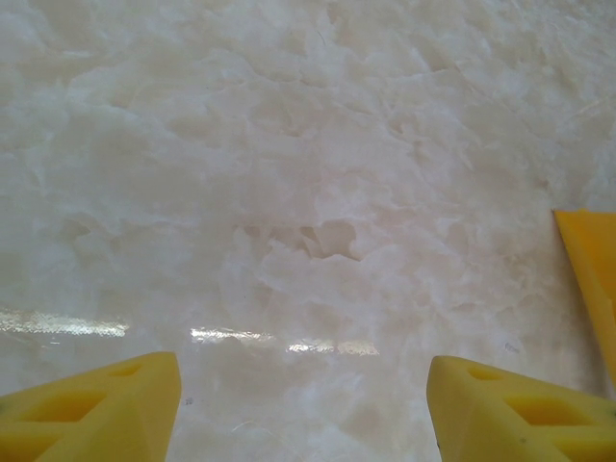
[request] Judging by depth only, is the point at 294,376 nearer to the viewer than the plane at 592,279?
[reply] yep
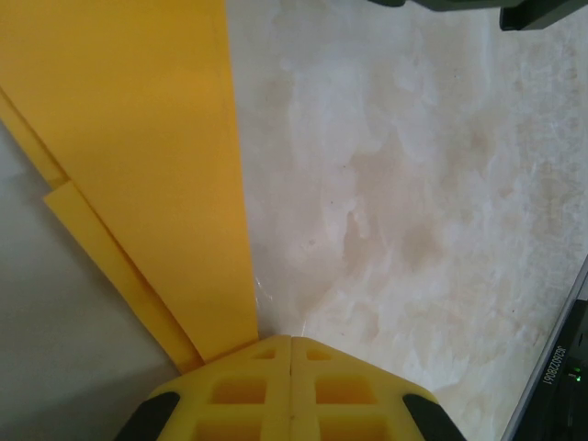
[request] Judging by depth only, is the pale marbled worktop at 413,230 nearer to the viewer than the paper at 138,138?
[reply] nope
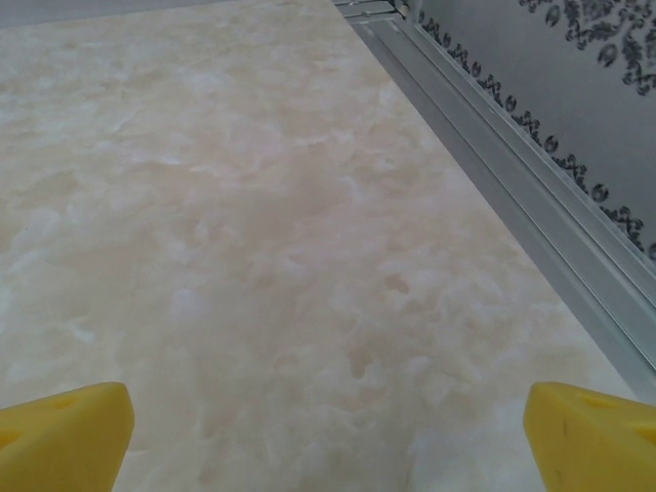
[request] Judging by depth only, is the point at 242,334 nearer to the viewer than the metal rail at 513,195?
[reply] yep
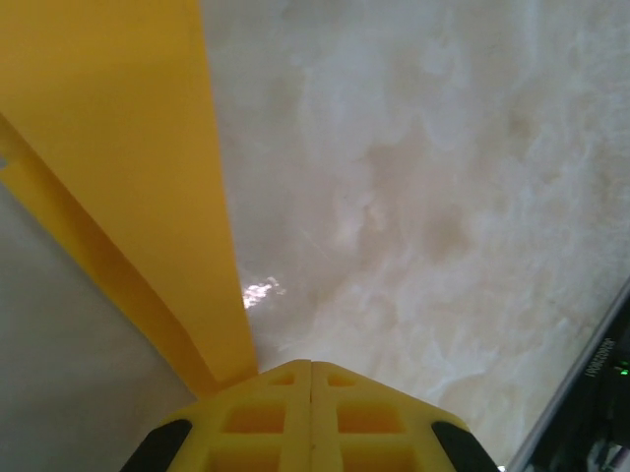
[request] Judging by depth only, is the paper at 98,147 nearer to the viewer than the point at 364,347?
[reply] yep
